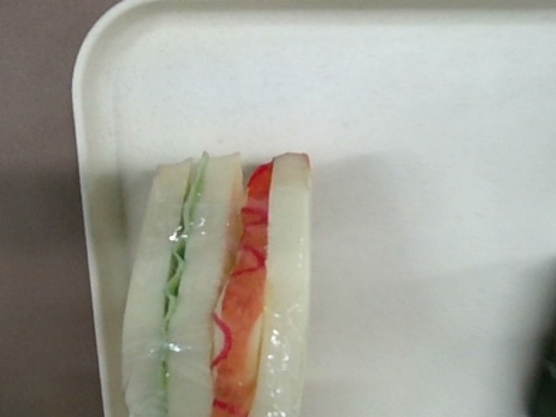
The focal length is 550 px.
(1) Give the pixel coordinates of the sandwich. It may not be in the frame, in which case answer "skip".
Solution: column 217, row 361
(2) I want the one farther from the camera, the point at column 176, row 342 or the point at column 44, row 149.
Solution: point at column 44, row 149
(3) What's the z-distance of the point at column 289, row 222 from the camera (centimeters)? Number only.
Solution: 13.9
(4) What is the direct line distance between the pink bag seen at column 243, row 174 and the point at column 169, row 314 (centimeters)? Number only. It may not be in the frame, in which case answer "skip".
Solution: skip
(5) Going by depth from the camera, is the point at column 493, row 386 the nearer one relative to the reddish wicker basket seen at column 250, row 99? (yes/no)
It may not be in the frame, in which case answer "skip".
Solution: skip
